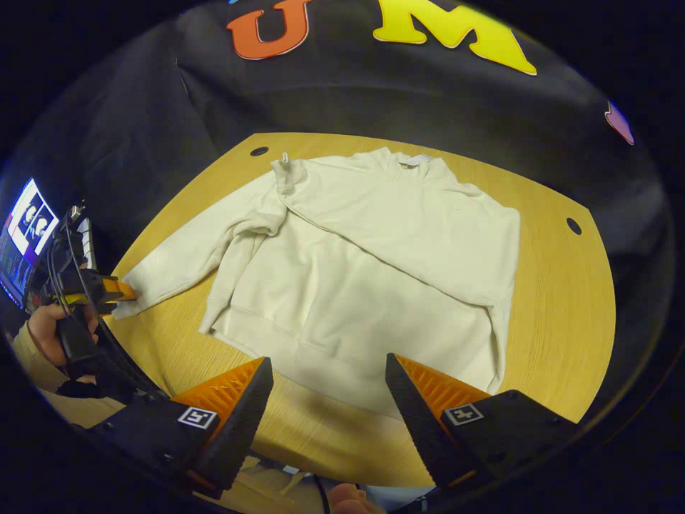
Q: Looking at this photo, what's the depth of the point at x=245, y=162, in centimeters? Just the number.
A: 53.7
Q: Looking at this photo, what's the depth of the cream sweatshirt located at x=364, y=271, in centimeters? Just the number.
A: 30.3
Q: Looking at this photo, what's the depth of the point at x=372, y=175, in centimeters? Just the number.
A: 43.7
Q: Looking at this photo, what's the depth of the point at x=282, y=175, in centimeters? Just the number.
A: 39.1
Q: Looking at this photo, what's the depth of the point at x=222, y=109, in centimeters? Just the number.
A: 57.2
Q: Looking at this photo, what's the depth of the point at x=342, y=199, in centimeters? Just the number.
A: 39.1
